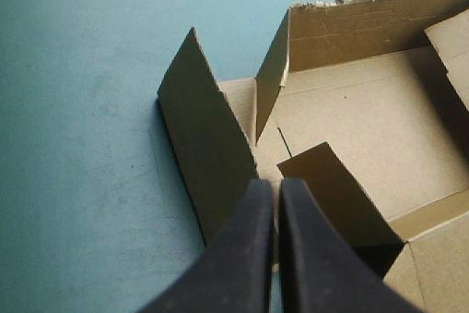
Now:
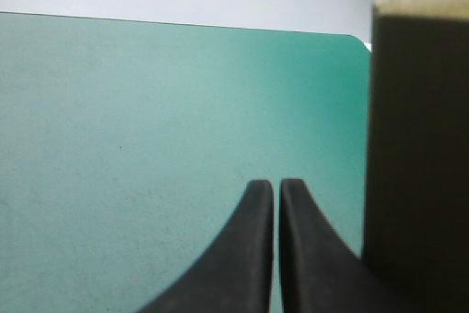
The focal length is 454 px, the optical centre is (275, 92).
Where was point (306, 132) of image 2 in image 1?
out of view
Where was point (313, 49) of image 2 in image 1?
out of view
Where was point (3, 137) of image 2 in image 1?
[195, 18]
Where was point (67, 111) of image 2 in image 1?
[248, 2]
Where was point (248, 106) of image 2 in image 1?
hidden
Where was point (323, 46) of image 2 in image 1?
out of view
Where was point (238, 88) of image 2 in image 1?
out of view
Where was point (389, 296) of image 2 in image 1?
on the gripper
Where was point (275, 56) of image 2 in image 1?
out of view
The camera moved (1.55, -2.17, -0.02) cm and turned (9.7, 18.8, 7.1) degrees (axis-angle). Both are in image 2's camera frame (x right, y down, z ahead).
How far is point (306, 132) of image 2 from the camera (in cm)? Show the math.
In image 1: out of view, so can't triangulate
Depth by eye ≈ 68.2 cm
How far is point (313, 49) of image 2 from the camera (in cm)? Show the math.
In image 1: out of view, so can't triangulate
Depth by eye ≈ 88.9 cm
